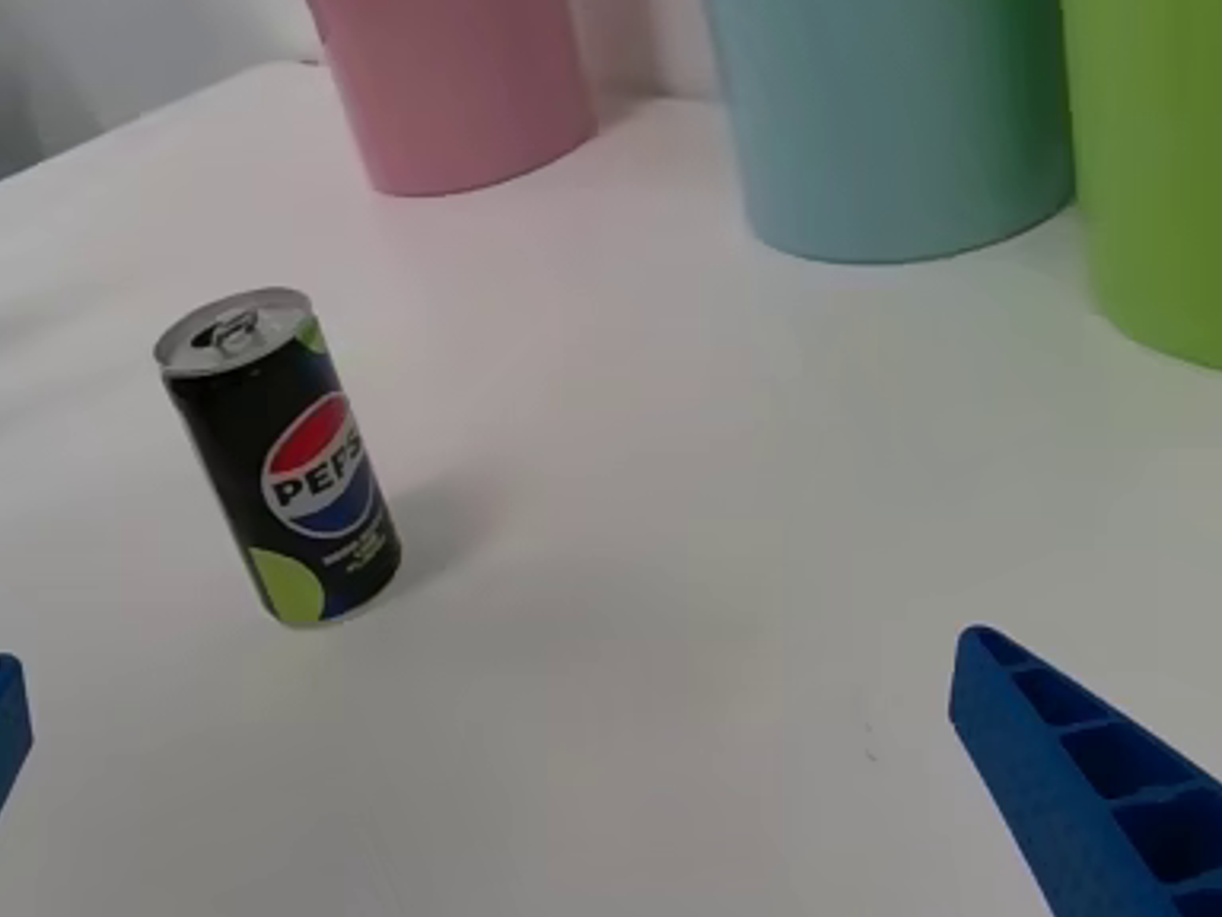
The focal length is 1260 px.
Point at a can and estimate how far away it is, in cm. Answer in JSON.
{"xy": [259, 396], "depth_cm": 37.9}
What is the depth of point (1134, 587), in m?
0.34
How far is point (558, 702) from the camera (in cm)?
36.0
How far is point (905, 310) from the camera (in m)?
0.50
